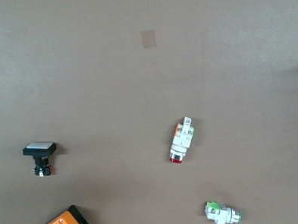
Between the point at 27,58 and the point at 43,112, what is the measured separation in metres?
0.10

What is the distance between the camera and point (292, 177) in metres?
0.54

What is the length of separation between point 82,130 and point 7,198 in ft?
0.68

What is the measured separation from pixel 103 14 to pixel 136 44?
0.08 m

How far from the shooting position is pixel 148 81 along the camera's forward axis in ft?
1.77

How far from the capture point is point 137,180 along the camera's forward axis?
1.827ft

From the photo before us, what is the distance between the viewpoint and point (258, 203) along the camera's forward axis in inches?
21.47

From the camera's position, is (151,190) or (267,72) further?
(151,190)

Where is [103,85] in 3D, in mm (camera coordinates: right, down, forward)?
(-82, -47, 544)

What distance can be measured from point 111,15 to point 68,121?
20.6 cm

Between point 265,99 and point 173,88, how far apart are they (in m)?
0.17

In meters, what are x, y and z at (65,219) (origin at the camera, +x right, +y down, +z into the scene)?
(-0.150, 0.192, 0.517)

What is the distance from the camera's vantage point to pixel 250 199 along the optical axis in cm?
54.6

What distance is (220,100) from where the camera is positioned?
0.53m

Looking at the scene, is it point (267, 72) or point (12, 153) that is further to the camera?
point (12, 153)

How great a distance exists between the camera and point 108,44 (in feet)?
1.76

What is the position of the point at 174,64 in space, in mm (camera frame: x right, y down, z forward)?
(46, -84, 532)

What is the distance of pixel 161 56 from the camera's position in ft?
1.75

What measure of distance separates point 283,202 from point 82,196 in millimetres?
388

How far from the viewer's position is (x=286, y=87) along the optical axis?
523mm

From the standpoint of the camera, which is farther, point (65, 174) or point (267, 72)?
point (65, 174)
